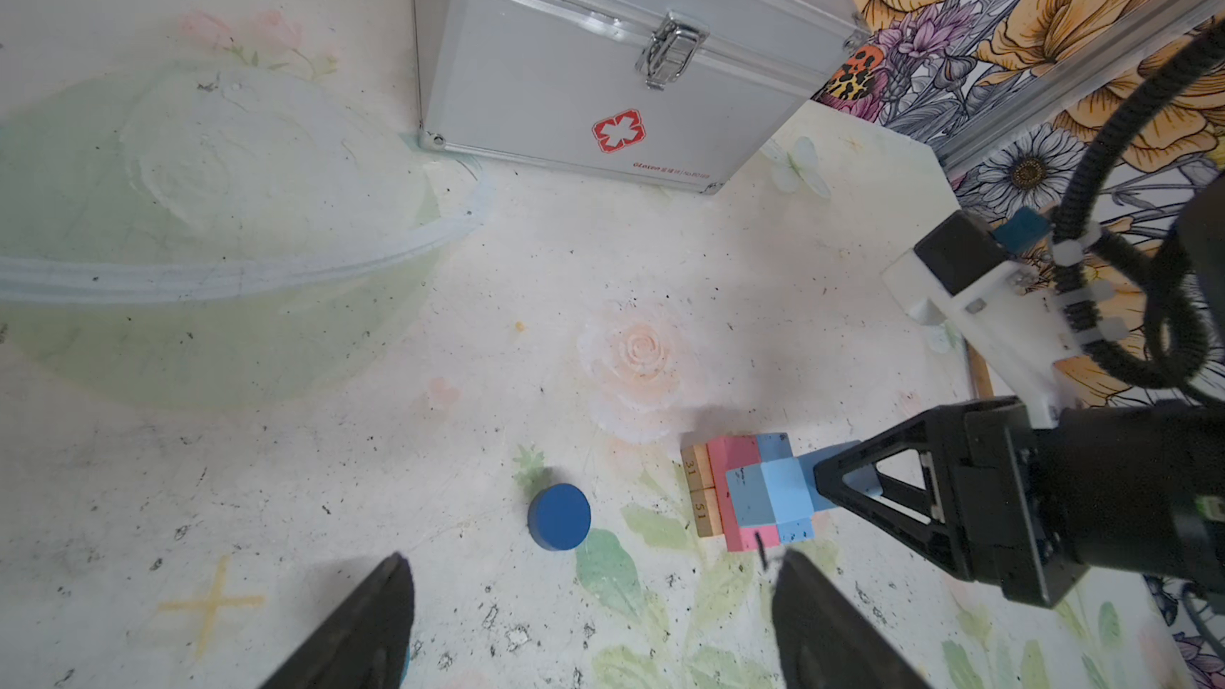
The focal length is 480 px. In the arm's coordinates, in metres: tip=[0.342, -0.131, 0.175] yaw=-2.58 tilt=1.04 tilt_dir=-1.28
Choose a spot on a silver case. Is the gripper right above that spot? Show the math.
Silver case: at (530, 39)
Going straight down, the gripper lands at: (443, 597)
Gap right in the picture: about -0.008 m (measured in the arm's xy plane; from this camera angle, the point appears right of the landing spot)
Gap up in the picture: about 0.244 m
Picture right, in the arm's axes = (cos(yaw), sin(yaw)) = (cos(-2.58), sin(-2.58)) = (-0.846, -0.533)
Picture up, in the arm's axes = (-sin(yaw), cos(yaw)) = (0.533, -0.846)
Move = gap right * picture right + gap up * picture up = -0.008 * (-0.846, -0.533) + 0.244 * (0.533, -0.846) = (0.137, -0.202) m
Target = tip + move = (0.342, -0.131) + (0.137, -0.202) = (0.479, -0.333) m
Distance to move = sqrt(0.137^2 + (-0.202)^2) = 0.244 m
Lined up (within 0.02 m)? 0.244 >= 0.02, so no
